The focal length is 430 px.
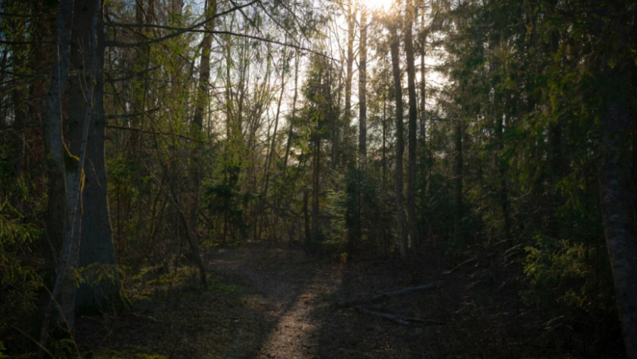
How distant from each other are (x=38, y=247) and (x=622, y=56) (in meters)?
8.81

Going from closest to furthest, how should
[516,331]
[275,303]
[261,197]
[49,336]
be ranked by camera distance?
[49,336], [516,331], [275,303], [261,197]

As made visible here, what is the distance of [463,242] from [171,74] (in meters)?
10.7

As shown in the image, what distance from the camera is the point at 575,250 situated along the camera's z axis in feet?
20.0

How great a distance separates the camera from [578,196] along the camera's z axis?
490 cm

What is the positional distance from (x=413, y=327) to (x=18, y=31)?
8.83m

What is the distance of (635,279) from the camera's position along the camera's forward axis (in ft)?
15.6

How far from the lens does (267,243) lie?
22.6m

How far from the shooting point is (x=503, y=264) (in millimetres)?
9334

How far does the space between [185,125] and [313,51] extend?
3649 millimetres

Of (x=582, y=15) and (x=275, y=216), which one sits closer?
(x=582, y=15)

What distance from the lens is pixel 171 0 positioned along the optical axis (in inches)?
349

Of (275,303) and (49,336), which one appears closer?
(49,336)

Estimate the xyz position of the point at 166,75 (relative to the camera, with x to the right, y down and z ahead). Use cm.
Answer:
(-280, -192, 780)

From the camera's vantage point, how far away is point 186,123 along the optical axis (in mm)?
9107

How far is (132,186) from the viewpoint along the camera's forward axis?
30.9ft

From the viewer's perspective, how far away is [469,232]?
14127mm

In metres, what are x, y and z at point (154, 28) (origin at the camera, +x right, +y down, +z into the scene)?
(-3.12, -2.86, 8.02)

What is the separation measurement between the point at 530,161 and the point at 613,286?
2.13m

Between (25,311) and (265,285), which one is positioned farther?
(265,285)

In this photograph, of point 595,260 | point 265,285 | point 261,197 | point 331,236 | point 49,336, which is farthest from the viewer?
point 261,197

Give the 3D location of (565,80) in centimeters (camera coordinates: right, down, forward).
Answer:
(249, -101, 439)

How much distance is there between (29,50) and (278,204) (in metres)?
19.3
